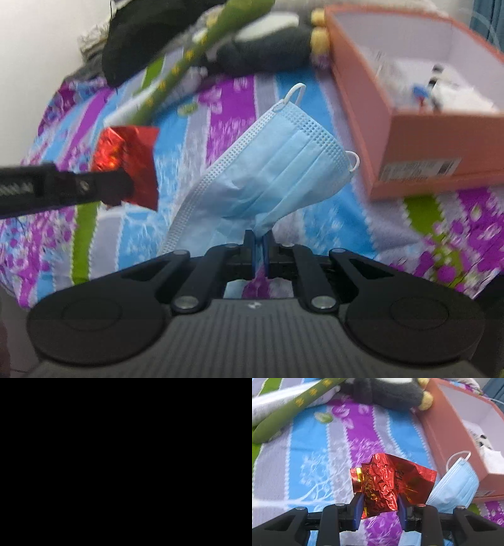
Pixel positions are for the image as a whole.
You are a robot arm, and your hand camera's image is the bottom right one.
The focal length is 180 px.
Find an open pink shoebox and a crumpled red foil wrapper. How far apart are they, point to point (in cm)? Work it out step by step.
Open pink shoebox: at (453, 439), depth ~ 36.9 cm
Crumpled red foil wrapper: at (393, 482), depth ~ 15.3 cm
Difference in the image plane ~ 15.8 cm
Depth difference = 36.9 - 15.3 = 21.6 cm
Straight-line distance = sqrt(difference in the image plane**2 + depth difference**2) = sqrt(15.8**2 + 21.6**2) = 26.8 cm
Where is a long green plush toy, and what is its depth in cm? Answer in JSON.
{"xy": [333, 383], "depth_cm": 36.1}
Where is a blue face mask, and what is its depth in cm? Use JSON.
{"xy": [455, 489], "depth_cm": 21.8}
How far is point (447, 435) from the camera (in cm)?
38.7
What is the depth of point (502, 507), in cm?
39.6
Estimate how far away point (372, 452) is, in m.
0.370
